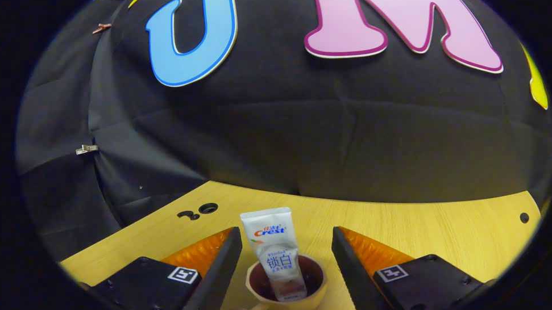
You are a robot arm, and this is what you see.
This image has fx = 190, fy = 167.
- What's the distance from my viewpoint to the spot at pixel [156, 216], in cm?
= 42.0
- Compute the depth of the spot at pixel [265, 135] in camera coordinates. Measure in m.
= 0.367
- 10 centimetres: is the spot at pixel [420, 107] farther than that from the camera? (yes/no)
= yes
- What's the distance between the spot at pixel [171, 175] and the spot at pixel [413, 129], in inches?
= 27.5
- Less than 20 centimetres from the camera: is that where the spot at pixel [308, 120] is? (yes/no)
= no
